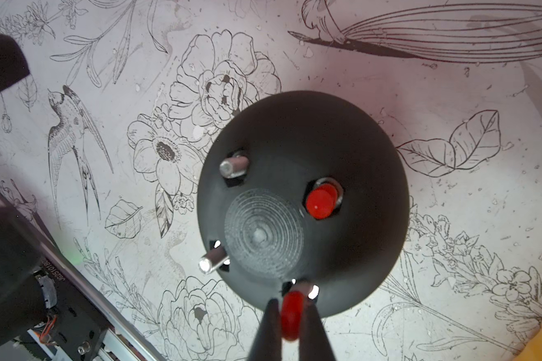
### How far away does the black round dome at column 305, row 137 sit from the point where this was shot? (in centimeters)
11.7 cm

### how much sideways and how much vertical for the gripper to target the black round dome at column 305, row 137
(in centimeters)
0.6 cm right and 4.3 cm up

